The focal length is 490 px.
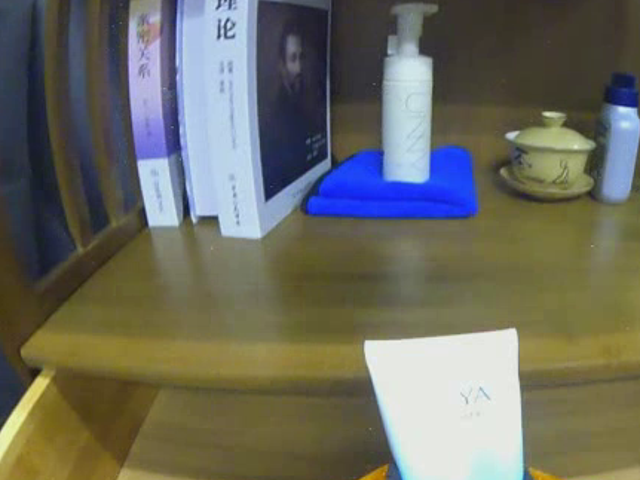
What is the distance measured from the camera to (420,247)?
330 millimetres

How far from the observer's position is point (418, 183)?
0.384m

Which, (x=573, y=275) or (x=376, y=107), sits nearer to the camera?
(x=573, y=275)

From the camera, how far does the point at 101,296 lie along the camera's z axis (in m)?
0.299

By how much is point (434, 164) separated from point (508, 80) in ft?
0.467

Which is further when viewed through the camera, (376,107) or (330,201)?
(376,107)

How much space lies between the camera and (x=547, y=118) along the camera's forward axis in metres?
0.384

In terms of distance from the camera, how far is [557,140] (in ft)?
1.216

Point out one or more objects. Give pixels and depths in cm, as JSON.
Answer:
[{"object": "folded blue cloth", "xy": [394, 198], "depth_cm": 38.3}, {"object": "open wooden drawer", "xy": [196, 458], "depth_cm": 30.3}, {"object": "white pump bottle", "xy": [407, 98], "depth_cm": 39.0}, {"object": "white-to-blue squeeze tube", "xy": [461, 473], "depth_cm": 11.4}, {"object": "saucer", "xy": [548, 192], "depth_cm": 38.5}]

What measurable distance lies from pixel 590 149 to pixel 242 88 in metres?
0.293

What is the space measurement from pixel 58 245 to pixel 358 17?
36.9cm

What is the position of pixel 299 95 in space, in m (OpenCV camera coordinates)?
(-0.023, -0.139, 0.399)

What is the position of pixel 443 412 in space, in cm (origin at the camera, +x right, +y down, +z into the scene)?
(3.0, 5.2, 11.7)

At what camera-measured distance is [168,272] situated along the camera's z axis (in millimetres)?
323

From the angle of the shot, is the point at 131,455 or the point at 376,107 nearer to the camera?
the point at 131,455

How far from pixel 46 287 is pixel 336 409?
0.224 metres

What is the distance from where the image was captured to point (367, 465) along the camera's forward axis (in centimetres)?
28.3

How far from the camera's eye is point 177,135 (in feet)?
1.238
